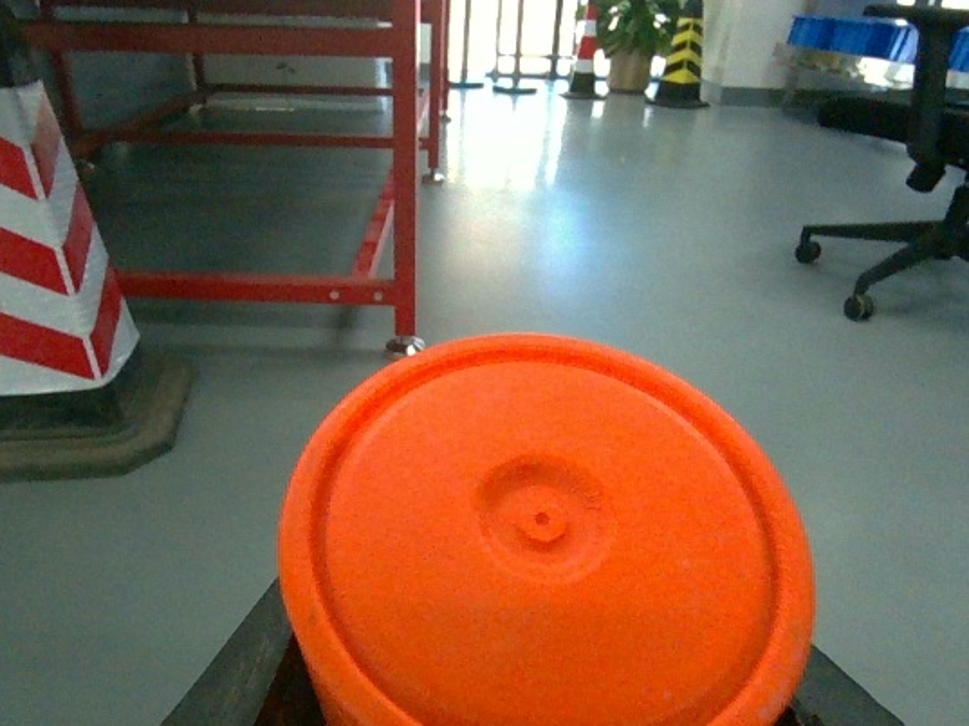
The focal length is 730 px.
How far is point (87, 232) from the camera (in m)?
1.09
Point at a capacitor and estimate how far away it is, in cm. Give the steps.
Position in the image: (547, 566)
Opposite edges: (278, 580), (812, 580)
Span in the image = 812 - 278 = 534 px
Actual span ≈ 4.7 cm
Depth = focal length × actual span / span in the image = 730 × 4.7 / 534 = 6.4 cm
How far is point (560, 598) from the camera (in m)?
0.06
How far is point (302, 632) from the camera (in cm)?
6.2
